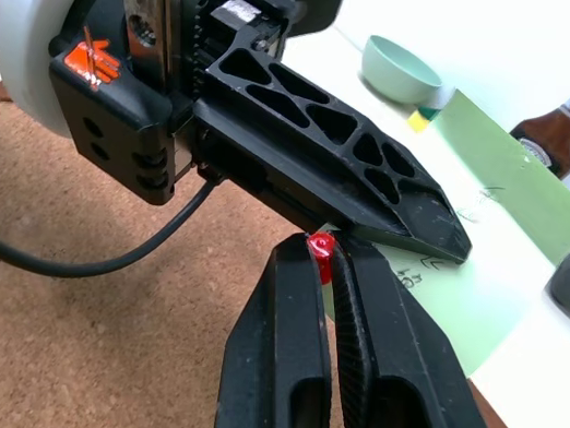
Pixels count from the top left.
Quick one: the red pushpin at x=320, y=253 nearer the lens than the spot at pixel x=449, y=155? yes
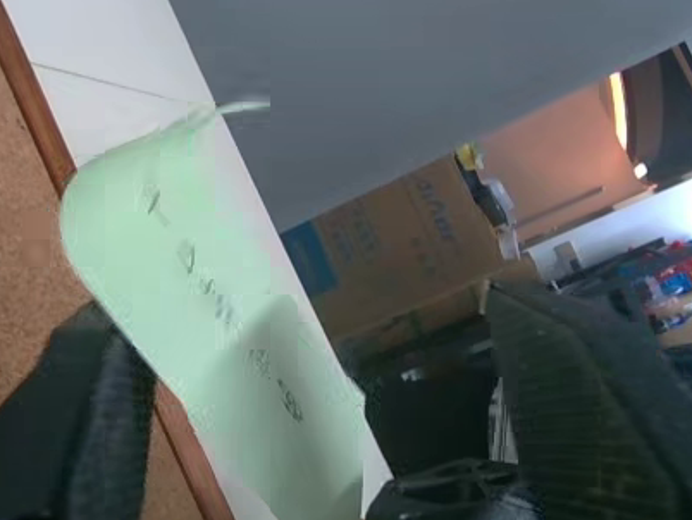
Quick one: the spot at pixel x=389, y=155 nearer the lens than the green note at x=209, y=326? no
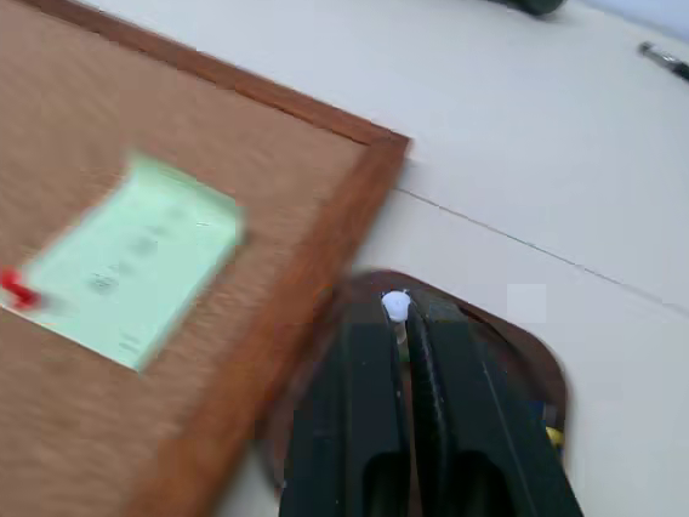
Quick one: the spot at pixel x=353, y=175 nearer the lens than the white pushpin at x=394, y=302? no
